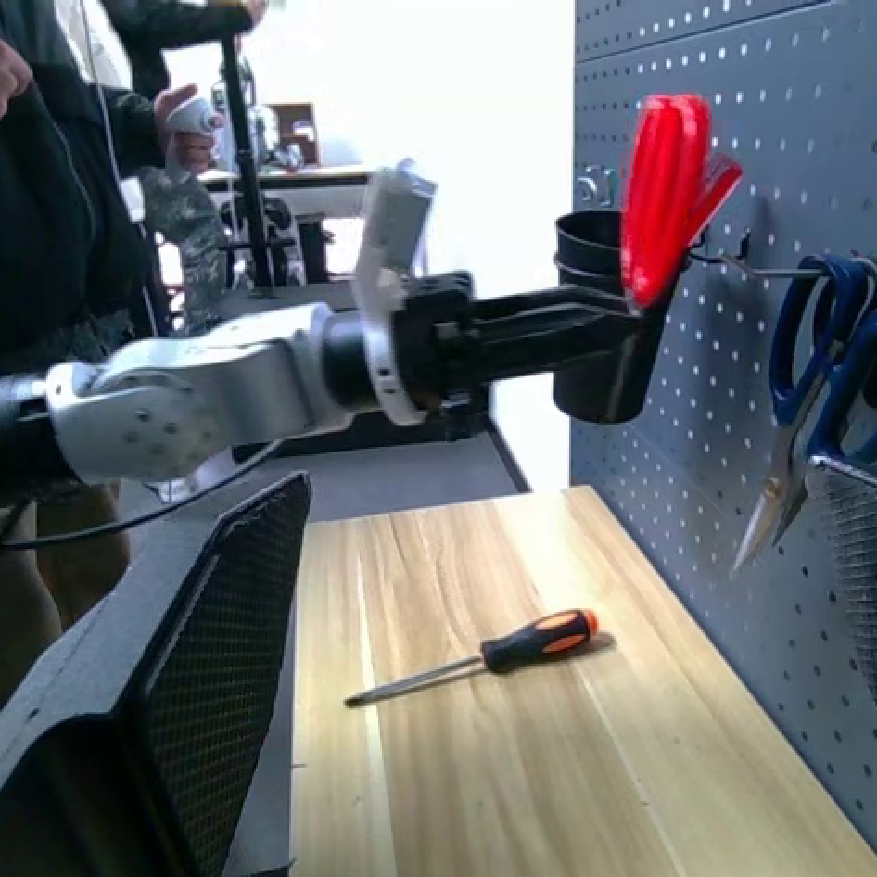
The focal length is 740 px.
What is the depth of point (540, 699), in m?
0.474
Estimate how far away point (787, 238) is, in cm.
37.8
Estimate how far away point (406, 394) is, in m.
0.326
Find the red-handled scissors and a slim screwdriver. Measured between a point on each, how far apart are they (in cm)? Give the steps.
Red-handled scissors: pixel (679, 186), depth: about 36.5 cm
Slim screwdriver: pixel (555, 635), depth: about 50.6 cm
Difference across the image: about 26.6 cm
Depth difference = 50.6 - 36.5 = 14.1 cm
Straight-line distance = sqrt(difference across the image^2 + depth difference^2) = sqrt(26.6^2 + 14.1^2) = 30.1 cm
